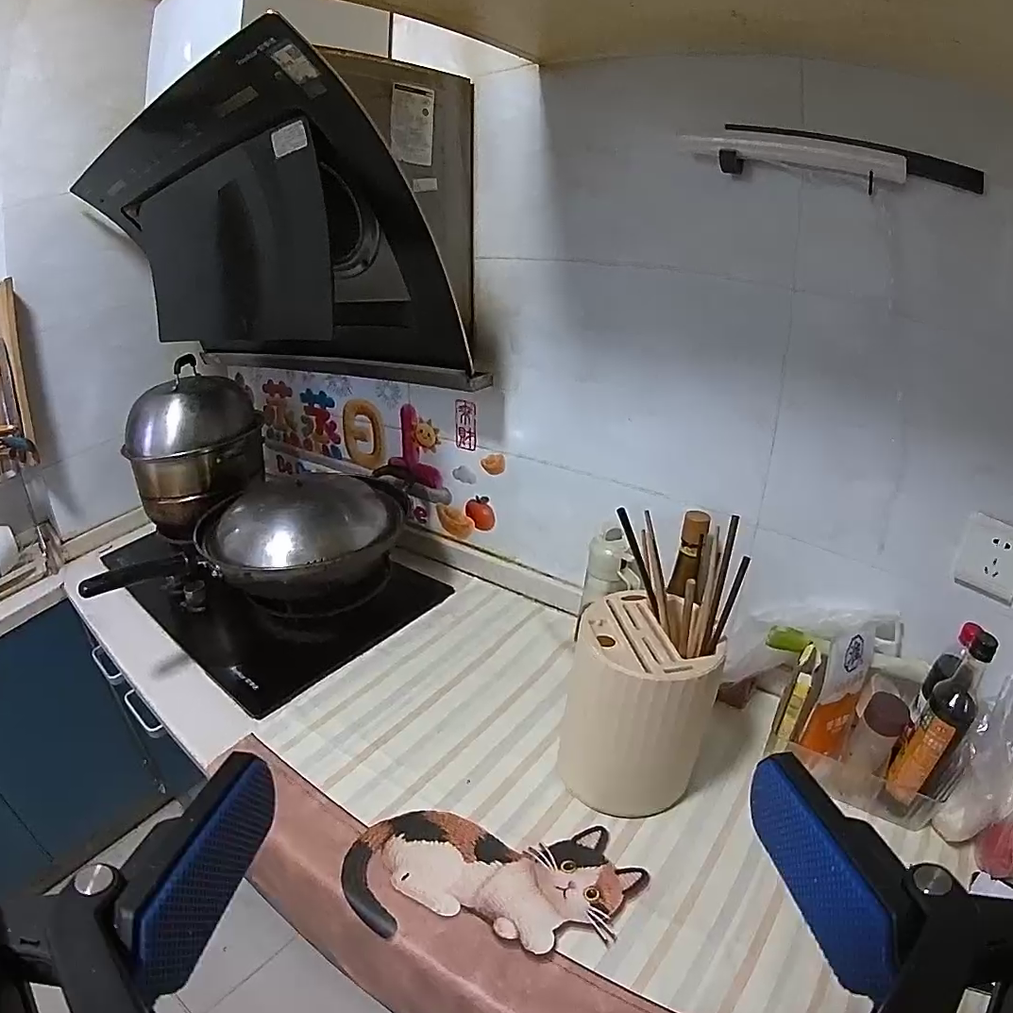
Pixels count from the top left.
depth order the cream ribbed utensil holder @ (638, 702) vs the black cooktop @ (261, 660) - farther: the black cooktop
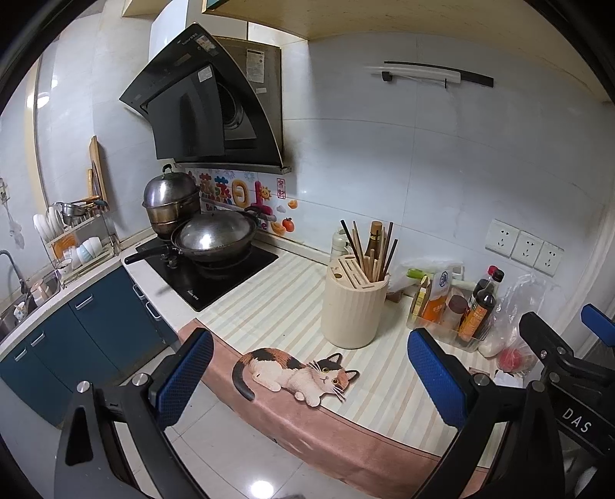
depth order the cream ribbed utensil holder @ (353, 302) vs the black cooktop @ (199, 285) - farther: the black cooktop
